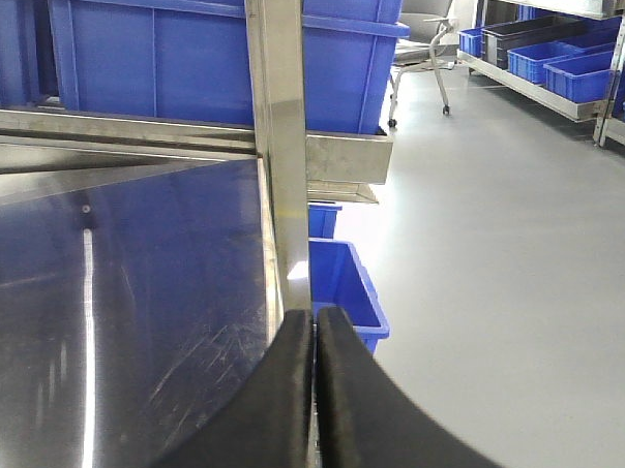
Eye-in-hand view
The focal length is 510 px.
pixel (576, 263) depth value: 181 cm
pixel (498, 221) depth value: 210 cm
pixel (172, 357) z-depth: 34 cm
3D distance between pixel (599, 188) and pixel (611, 159): 43 cm
